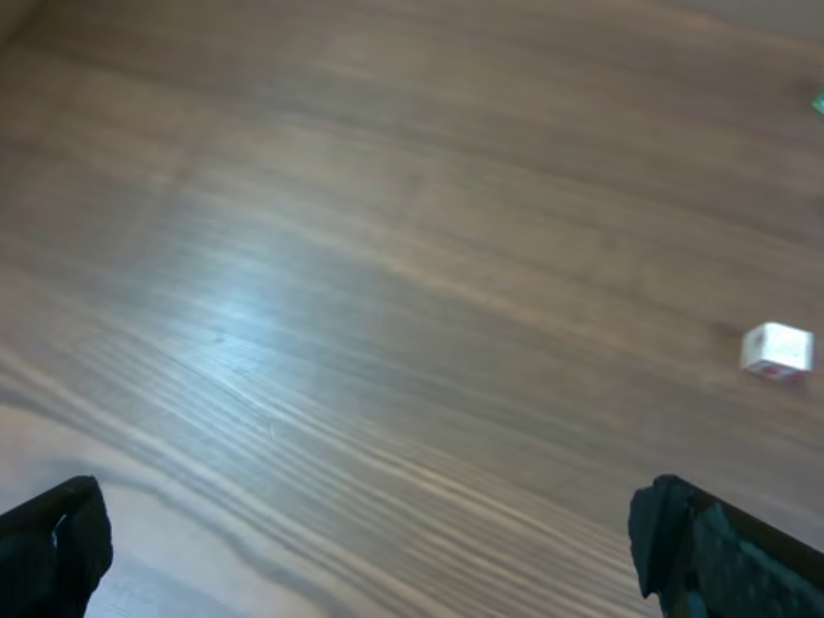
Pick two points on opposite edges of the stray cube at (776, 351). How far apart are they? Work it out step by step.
Real size ≈ 3.9 cm
Opposite edges: (775, 378), (779, 324)
Apparent size = √((779 - 775)² + (378 - 324)²) = 54 px
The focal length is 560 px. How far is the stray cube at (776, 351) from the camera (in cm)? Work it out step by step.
Depth = focal length · real size / apparent size = 560 · 3.9 / 54 = 40.4 cm
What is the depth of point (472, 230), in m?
0.476
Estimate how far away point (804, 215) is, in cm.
46.8
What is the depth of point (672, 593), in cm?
8.9
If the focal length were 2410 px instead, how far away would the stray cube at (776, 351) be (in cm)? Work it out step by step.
Depth = focal length · real size / apparent size = 2410 · 3.9 / 54 = 174.1 cm
